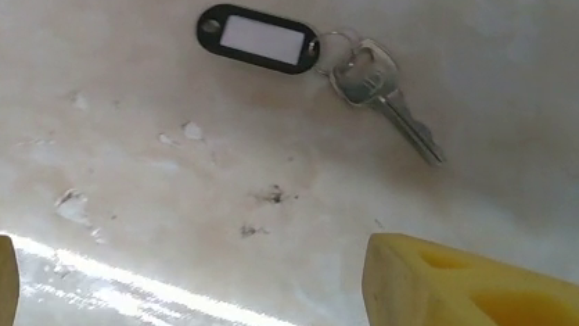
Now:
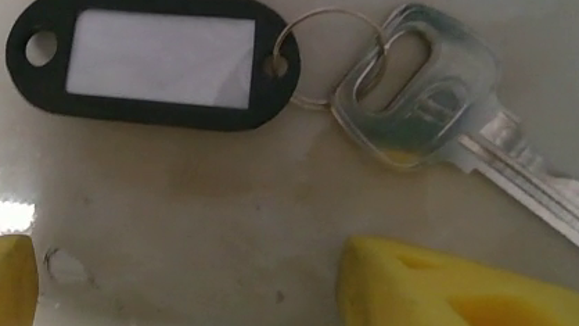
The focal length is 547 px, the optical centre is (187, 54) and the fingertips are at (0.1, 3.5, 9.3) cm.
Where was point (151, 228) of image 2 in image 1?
[238, 117]
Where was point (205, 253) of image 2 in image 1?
[260, 133]
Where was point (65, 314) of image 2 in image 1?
[185, 153]
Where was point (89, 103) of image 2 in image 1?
[229, 51]
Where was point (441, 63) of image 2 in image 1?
[375, 64]
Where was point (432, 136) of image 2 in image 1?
[368, 94]
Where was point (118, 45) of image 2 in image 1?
[245, 30]
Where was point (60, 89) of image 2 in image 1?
[217, 43]
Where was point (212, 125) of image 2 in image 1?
[280, 69]
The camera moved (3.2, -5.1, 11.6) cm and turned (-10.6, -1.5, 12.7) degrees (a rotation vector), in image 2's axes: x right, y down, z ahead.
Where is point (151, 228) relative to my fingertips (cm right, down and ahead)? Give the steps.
Match in image 1: (238, 117)
Lens distortion: small
With the camera's turn undone = (238, 117) rotated by (10.6, 1.5, -12.7) degrees = (254, 2)
Shift in y = 2 - 228 = -226 px
Pixels from centre = 2 - 54 = -52 px
Depth = (focal length × move down - pixels from centre × move ahead) / shift = (547 × (-5.1) - (-52) × 11.6) / (-226) = (-2789.7 - (-603.2)) / (-226) = -2186.5 / (-226) = 9.7 cm
Right of the camera = (x - centre x) × depth / focal length = (151 - 187) × 9.7 / 547 = -0.6 cm
Down from the camera = (y - centre y) × depth / focal length = (228 - 54) × 9.7 / 547 = 3.1 cm
From the fingertips = (right, down, depth) - fingertips = (-0.6, 3.1, 9.7) - (0.1, 3.5, 9.3) = (-0.7, -0.4, 0.4) cm
Between the fingers? maybe
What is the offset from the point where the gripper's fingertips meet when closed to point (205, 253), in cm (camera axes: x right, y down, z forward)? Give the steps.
Match in image 1: (260, 133)
Lens distortion: small
With the camera's turn undone = (260, 133) rotated by (10.6, 1.5, -12.7) degrees = (278, 13)
Shift in y = 13 - 253 = -240 px
Pixels from centre = 13 - 54 = -41 px
Depth = (focal length × move down - pixels from centre × move ahead) / shift = (547 × (-5.1) - (-41) × 11.6) / (-240) = (-2789.7 - (-475.6)) / (-240) = -2314.1 / (-240) = 9.6 cm
Right of the camera = (x - centre x) × depth / focal length = (205 - 187) × 9.6 / 547 = 0.3 cm
Down from the camera = (y - centre y) × depth / focal length = (253 - 54) × 9.6 / 547 = 3.5 cm
From the fingertips = (right, down, depth) - fingertips = (0.3, 3.5, 9.6) - (0.1, 3.5, 9.3) = (0.2, 0.0, 0.3) cm
Between the fingers? yes
